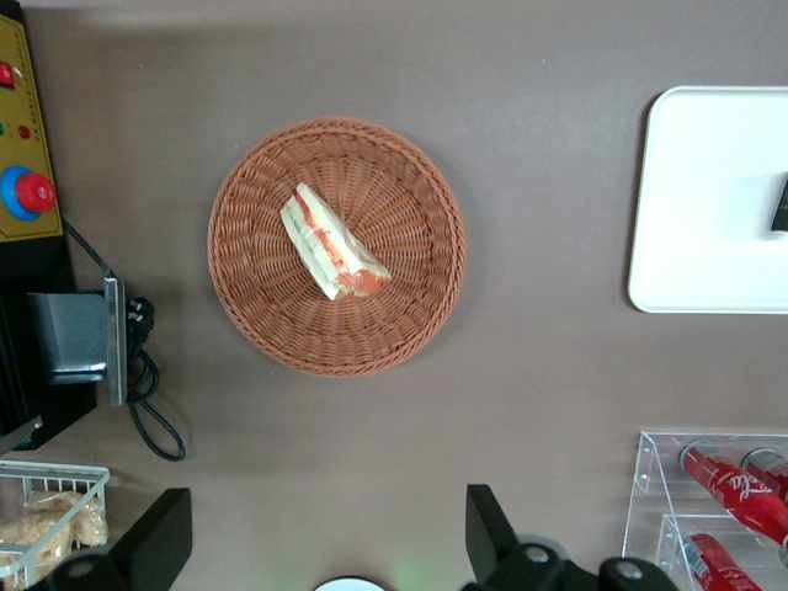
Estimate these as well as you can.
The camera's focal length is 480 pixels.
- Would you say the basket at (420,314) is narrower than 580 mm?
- yep
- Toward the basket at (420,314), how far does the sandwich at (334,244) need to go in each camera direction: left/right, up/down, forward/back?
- 92 mm to the right; 74 mm down; 87 mm forward
